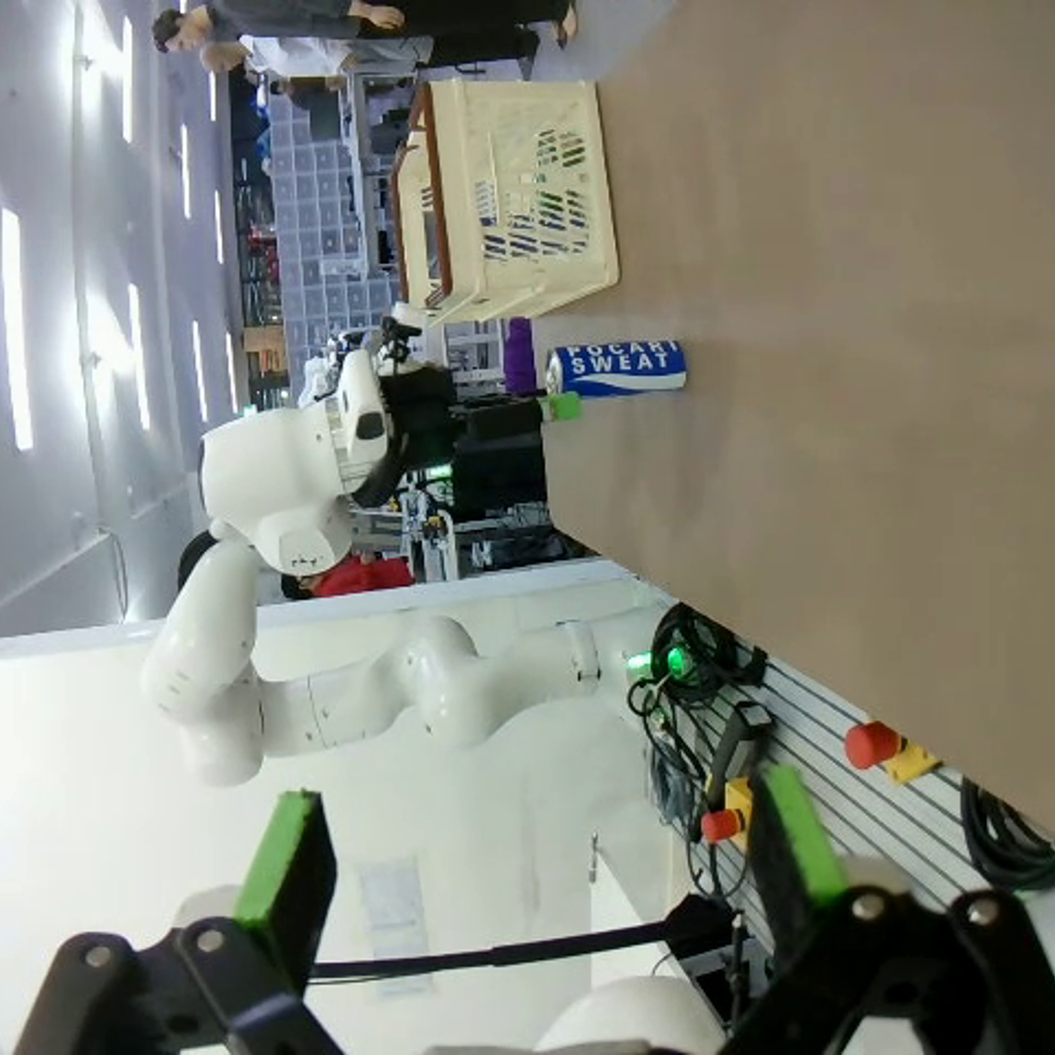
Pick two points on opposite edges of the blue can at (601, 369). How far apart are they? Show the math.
True size ≈ 13.8 cm
Endpoints: (545, 374), (685, 363)
Size in the image = √((685 − 545)² + (374 − 363)²) = 140 px
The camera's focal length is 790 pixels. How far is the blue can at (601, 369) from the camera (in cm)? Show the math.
Distance from the camera = focal length × true size ÷ size in the image = 790 × 13.8 ÷ 140 = 77.9 cm
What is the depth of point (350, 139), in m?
6.57
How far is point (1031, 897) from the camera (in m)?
0.44
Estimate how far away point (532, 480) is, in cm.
365.4
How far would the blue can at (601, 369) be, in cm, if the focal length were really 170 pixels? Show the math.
Distance from the camera = focal length × true size ÷ size in the image = 170 × 13.8 ÷ 140 = 16.8 cm
